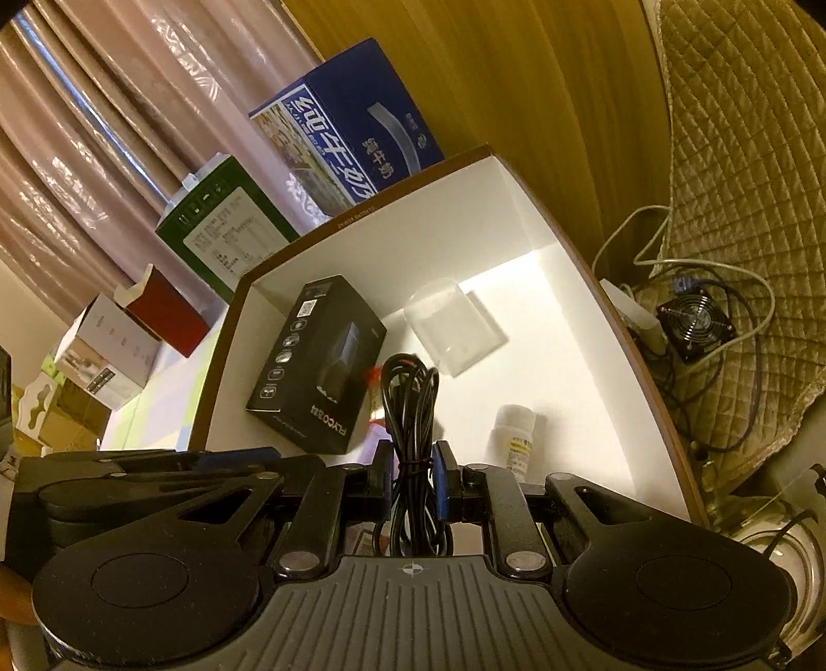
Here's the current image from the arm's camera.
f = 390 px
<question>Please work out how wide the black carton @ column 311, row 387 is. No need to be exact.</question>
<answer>Looks like 8 centimeters.</answer>
